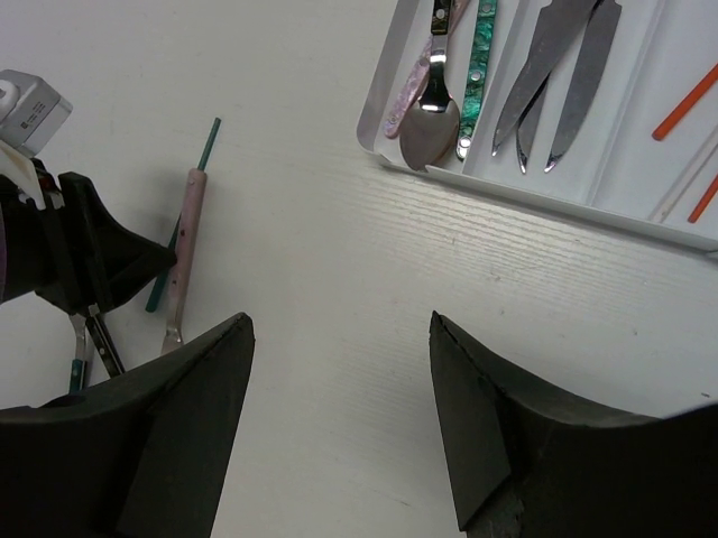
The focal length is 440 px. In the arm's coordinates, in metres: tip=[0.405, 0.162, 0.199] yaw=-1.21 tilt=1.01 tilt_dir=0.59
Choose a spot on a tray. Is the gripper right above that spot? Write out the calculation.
Tray: at (617, 173)
Going straight down, the gripper lands at: (437, 318)
Offset right in the image ≈ 0.119 m
Offset up in the image ≈ 0.094 m
Image right, in the arm's axes = (cos(yaw), sin(yaw)) = (cos(-1.21), sin(-1.21)) = (0.353, -0.936)
Image up, in the arm's axes = (-sin(yaw), cos(yaw)) = (0.936, 0.353)
Move = offset right × image right + offset up × image up = 0.119 × (0.353, -0.936) + 0.094 × (0.936, 0.353) = (0.130, -0.078) m
Goal = tip + move = (0.405, 0.162) + (0.130, -0.078) = (0.535, 0.084) m
Length of the move = √(0.130² + (-0.078)²) = 0.152 m
Lined up (within 0.02 m)? 0.152 ≥ 0.02, so no
